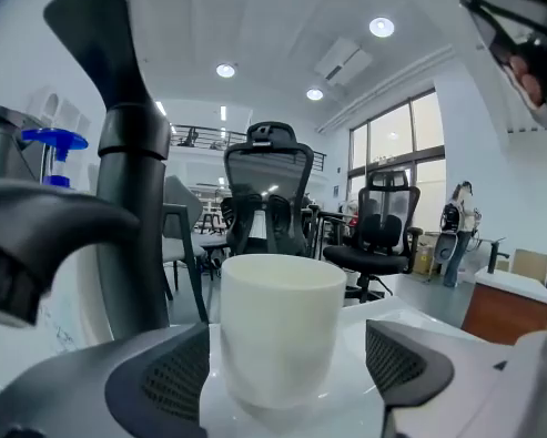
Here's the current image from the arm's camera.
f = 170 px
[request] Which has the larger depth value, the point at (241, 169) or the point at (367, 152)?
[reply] the point at (367, 152)
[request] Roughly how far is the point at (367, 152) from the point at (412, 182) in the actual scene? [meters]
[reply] approximately 1.95 m
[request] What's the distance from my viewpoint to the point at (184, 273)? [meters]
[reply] approximately 1.55 m
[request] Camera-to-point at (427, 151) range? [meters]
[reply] approximately 2.89 m
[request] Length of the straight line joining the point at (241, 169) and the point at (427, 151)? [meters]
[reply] approximately 4.39 m
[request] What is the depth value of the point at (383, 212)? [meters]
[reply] approximately 1.20 m
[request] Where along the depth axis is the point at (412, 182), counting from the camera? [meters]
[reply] approximately 3.32 m
